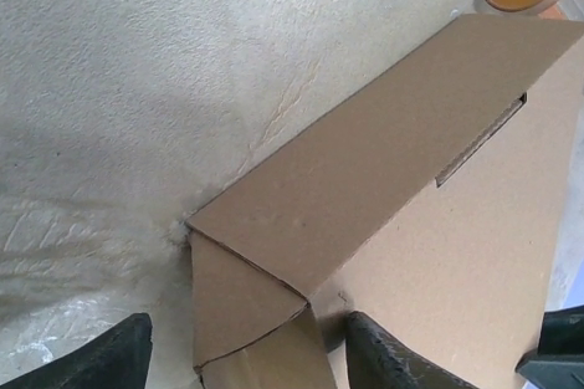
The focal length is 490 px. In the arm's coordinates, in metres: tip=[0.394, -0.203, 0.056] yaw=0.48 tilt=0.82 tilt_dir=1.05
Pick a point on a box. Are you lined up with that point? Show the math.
Box: pixel (408, 210)
Going straight down, the gripper lands at: (173, 275)
Offset right in the image ≈ 0.046 m
Offset up in the image ≈ 0.032 m
Image right, in the arm's axes = (cos(yaw), sin(yaw)) = (cos(0.48), sin(0.48)) = (0.887, 0.462)
Image up, in the arm's axes = (-sin(yaw), cos(yaw)) = (-0.462, 0.887)
Move = offset right × image right + offset up × image up = 0.046 × (0.887, 0.462) + 0.032 × (-0.462, 0.887) = (0.026, 0.050) m
New position = tip + move = (0.394, -0.203) + (0.026, 0.050) = (0.420, -0.153) m
Distance to move = √(0.026² + 0.050²) = 0.056 m
Lined up (within 0.02 m)? 0.056 ≥ 0.02, so no
